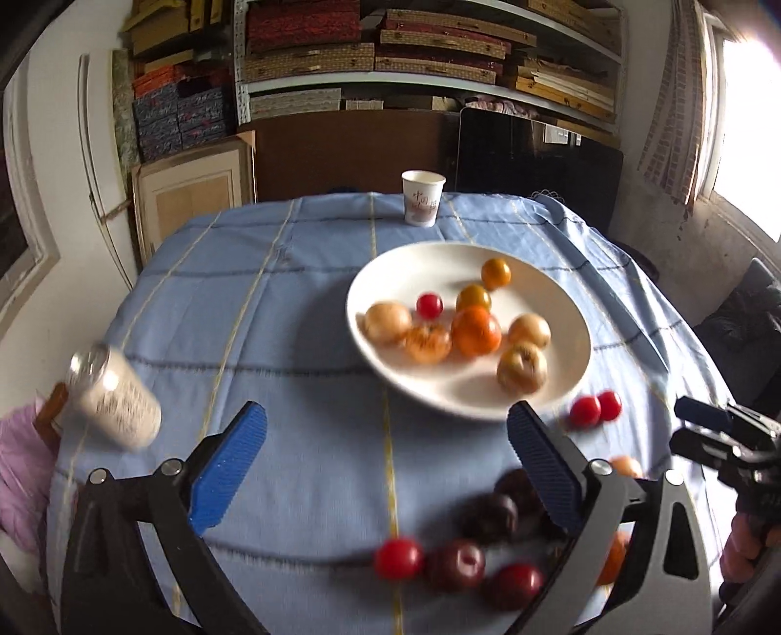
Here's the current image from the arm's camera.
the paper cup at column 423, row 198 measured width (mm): 63
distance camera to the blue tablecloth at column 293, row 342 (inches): 11.4
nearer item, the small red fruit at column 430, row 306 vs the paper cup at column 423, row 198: small red fruit
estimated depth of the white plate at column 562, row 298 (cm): 31.1
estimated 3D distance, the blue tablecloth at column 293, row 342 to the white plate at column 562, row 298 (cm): 30.4
